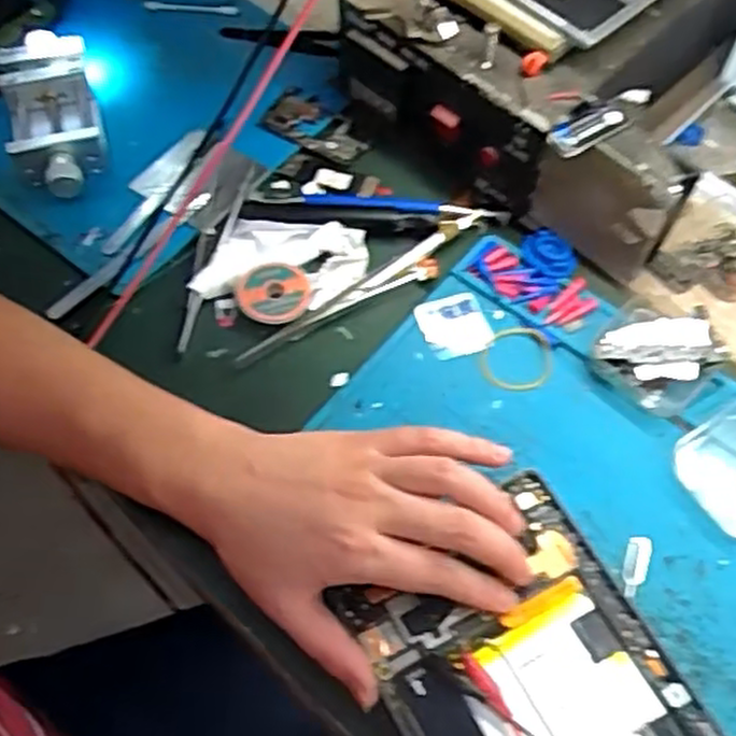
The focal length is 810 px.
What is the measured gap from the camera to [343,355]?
485 millimetres

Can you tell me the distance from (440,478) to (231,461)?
10.1cm

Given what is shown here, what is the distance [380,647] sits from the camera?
0.389 m

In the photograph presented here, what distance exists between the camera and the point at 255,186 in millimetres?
538

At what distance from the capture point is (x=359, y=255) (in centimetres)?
49.7

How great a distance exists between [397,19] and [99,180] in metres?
0.217

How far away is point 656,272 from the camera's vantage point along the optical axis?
0.516m

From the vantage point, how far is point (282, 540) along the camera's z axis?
376mm

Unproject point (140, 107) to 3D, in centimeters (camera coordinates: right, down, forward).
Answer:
(-16.0, -18.4, 57.7)

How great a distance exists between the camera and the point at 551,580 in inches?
15.94

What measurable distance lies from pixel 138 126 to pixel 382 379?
25.9cm

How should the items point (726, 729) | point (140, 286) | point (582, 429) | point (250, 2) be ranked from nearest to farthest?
point (726, 729)
point (582, 429)
point (140, 286)
point (250, 2)

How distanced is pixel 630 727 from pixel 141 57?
54.5 cm

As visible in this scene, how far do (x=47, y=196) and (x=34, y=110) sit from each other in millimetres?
74

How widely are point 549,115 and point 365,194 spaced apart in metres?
0.134

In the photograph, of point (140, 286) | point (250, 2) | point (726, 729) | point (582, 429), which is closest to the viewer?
point (726, 729)

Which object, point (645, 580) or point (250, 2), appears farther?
point (250, 2)

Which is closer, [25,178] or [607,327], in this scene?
[607,327]

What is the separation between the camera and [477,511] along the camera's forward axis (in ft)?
1.252

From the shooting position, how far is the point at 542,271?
1.639ft

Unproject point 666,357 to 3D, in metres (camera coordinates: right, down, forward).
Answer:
(0.167, -0.006, 0.455)

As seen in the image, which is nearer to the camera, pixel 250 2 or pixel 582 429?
pixel 582 429

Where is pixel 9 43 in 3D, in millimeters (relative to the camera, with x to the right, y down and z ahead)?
(-249, -225, 570)
